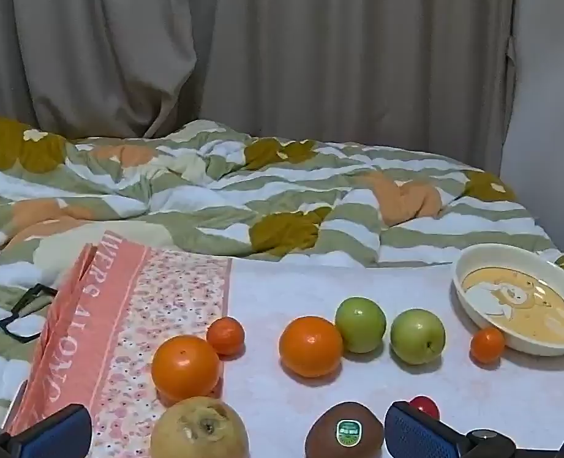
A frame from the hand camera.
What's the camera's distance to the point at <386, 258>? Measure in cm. about 95.7 cm
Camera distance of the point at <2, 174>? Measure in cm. about 103.0 cm
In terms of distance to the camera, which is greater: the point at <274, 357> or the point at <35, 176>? the point at <35, 176>
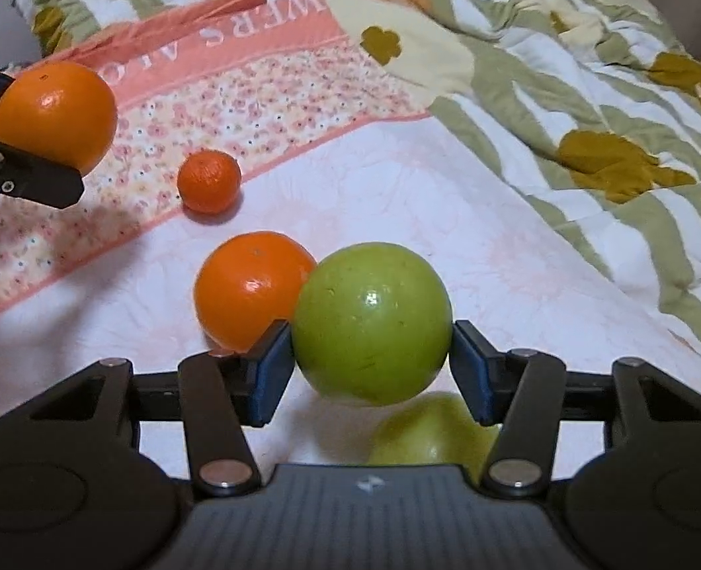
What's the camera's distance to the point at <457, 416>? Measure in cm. about 17.6 cm
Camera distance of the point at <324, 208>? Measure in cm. about 28.2 cm
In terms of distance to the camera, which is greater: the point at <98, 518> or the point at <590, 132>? the point at <590, 132>
